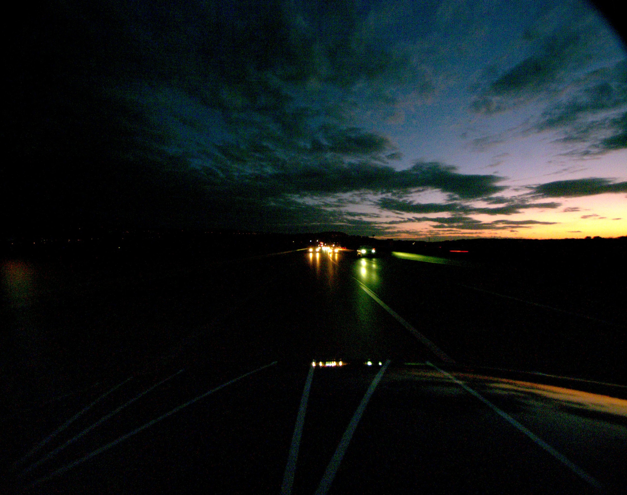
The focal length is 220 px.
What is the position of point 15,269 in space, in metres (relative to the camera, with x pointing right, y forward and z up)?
(-32.31, 23.75, -2.15)

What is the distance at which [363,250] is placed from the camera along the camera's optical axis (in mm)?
33330

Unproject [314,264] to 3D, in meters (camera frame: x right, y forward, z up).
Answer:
(-0.02, 21.28, -1.35)

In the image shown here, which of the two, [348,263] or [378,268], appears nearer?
[378,268]

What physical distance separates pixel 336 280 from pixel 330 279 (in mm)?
440

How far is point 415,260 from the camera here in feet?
71.3

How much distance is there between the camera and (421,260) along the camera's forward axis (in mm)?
20531

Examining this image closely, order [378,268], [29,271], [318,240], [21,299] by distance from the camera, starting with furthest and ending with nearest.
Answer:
[318,240] → [29,271] → [378,268] → [21,299]

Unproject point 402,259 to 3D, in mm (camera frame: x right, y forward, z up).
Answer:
(9237, 23052, -1046)

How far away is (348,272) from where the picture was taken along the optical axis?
13.6 meters

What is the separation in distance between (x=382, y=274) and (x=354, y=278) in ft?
7.01

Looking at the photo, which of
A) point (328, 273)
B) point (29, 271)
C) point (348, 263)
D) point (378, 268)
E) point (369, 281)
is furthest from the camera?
point (29, 271)

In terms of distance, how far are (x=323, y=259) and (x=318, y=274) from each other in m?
14.2

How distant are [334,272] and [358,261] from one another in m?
9.10

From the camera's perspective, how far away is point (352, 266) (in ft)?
56.3

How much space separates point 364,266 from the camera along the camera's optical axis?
689 inches

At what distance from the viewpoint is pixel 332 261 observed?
24014 mm

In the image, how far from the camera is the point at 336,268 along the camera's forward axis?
16433 millimetres

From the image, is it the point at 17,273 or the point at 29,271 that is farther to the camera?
the point at 29,271

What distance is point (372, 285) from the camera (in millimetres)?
9140

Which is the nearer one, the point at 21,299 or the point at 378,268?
the point at 21,299

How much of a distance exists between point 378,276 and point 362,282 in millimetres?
2227

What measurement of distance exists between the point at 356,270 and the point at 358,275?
2.67 m
